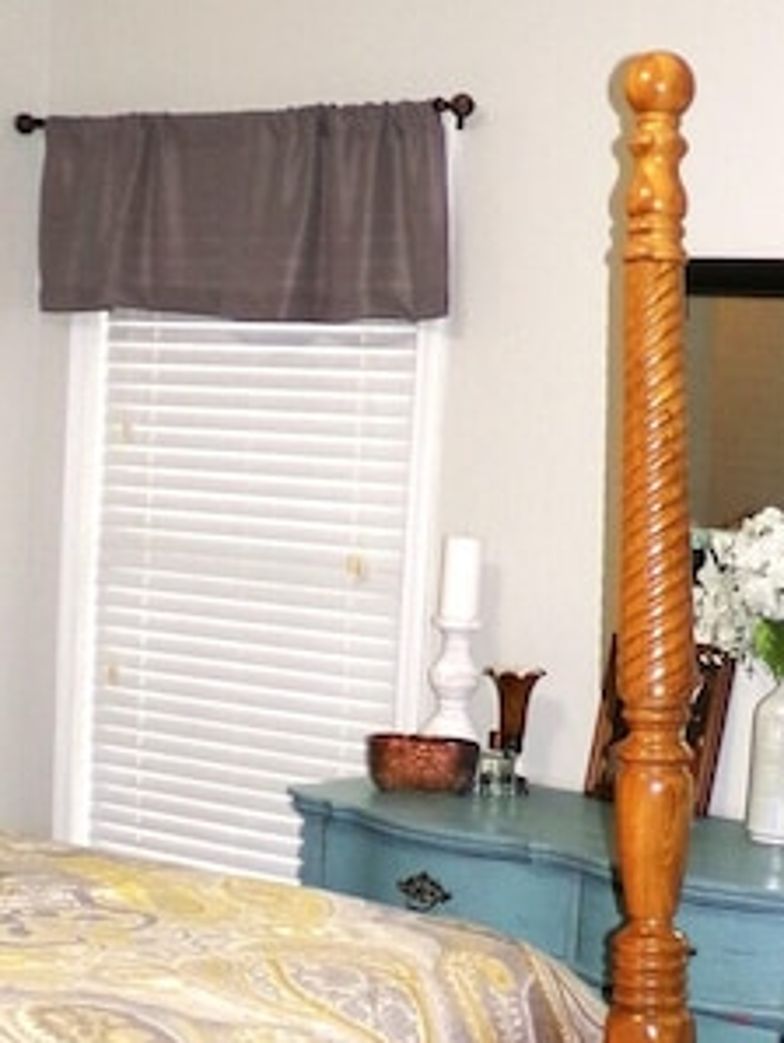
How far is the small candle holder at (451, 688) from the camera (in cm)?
375.6
